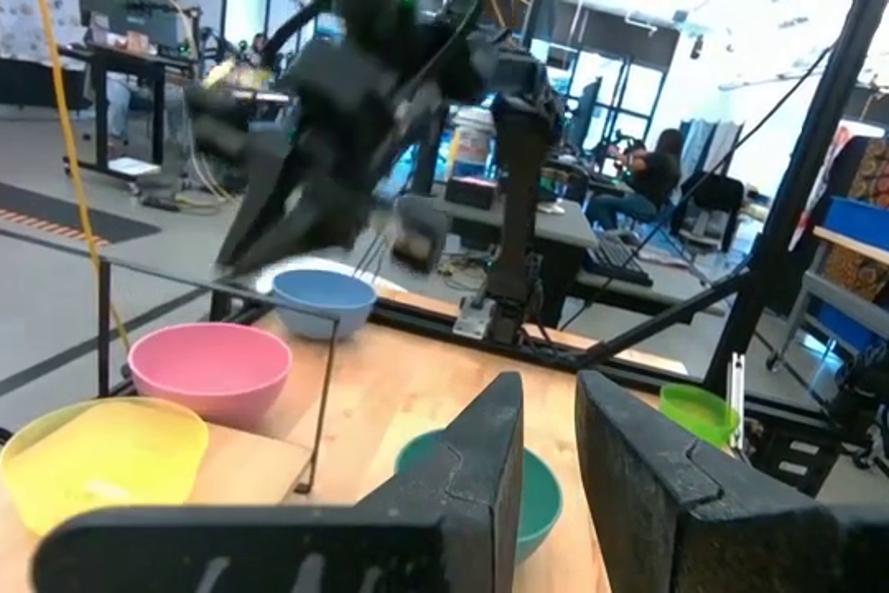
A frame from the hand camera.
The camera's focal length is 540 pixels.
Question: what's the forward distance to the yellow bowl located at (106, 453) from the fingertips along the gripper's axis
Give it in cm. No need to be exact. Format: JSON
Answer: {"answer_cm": 24}

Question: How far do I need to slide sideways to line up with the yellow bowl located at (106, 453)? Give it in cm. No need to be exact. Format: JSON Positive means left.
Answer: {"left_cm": 31}

